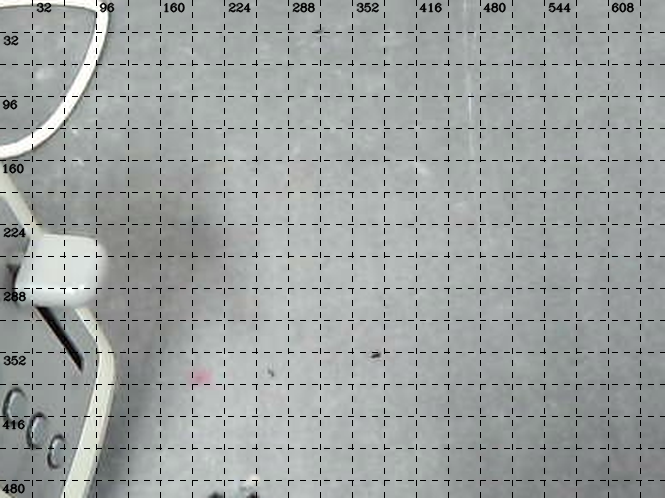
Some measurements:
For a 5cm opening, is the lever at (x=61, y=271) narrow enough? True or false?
true
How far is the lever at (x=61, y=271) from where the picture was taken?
roughly 26.0cm
